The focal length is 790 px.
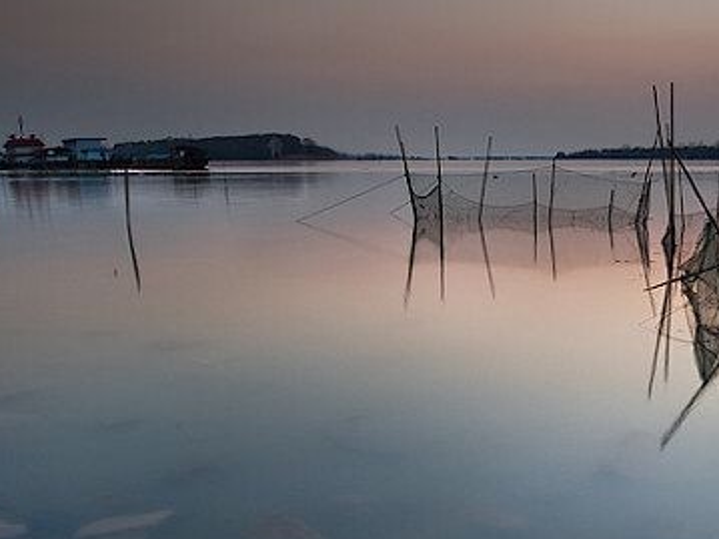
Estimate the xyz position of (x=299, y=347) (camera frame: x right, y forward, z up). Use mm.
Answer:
(-561, 9266, -897)

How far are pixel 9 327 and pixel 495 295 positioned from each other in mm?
6265

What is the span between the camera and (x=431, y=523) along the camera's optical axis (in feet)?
15.2

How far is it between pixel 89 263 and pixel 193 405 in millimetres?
10387

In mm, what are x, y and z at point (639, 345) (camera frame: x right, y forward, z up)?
(3183, 8477, -873)

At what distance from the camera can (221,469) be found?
567cm

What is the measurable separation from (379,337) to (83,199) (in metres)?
29.2

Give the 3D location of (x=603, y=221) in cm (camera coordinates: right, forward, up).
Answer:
(743, 2298, 144)

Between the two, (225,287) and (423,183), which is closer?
(225,287)

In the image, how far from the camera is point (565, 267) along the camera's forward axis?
48.7ft

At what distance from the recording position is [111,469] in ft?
18.9

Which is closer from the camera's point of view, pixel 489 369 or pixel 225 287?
pixel 489 369

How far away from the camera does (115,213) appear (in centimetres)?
2889

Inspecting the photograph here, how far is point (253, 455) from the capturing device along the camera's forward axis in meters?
5.90

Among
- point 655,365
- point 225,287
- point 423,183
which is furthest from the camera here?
point 423,183

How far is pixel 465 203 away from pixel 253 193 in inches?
784

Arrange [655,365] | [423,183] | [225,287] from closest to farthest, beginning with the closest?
[655,365], [225,287], [423,183]

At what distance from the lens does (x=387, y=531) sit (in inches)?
181

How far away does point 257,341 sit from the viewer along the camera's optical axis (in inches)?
379

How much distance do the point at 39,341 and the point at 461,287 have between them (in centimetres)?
599

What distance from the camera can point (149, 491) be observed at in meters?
5.39

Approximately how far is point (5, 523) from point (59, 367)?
3.78 m
